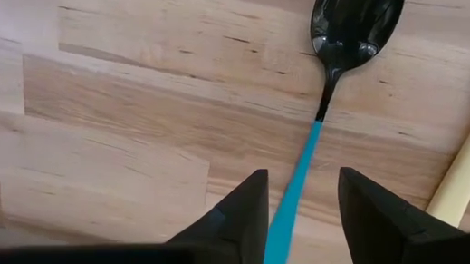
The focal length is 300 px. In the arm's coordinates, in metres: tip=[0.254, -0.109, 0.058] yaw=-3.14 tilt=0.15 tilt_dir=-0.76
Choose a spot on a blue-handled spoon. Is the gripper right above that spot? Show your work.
Blue-handled spoon: pixel (328, 92)
Spot straight below the gripper: (304, 131)
Offset right in the picture ≈ 0.013 m
Offset up in the picture ≈ 0.024 m
Picture right, in the arm's axes = (cos(yaw), sin(yaw)) = (cos(-3.14), sin(-3.14)) = (-1.000, -0.002)
Picture up, in the arm's axes = (-sin(yaw), cos(yaw)) = (0.002, -1.000)
Move = offset right * picture right + offset up * picture up = 0.013 * (-1.000, -0.002) + 0.024 * (0.002, -1.000) = (-0.013, -0.024) m
New position = tip + move = (0.254, -0.109) + (-0.013, -0.024) = (0.241, -0.133) m
Distance to move = sqrt((-0.013)^2 + (-0.024)^2) = 0.027 m
Lined up (within 0.02 m)? 0.027 >= 0.02, so no
